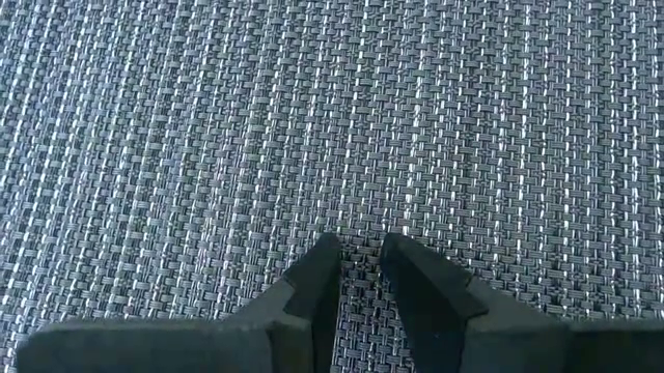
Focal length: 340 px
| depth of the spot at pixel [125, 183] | 12.0 cm |
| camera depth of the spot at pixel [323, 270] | 7.7 cm |
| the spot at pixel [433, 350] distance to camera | 7.3 cm |
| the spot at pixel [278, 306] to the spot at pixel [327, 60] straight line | 9.4 cm |
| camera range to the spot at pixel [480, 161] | 11.5 cm |
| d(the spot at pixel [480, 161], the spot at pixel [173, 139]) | 10.9 cm |
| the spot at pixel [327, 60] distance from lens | 12.4 cm |
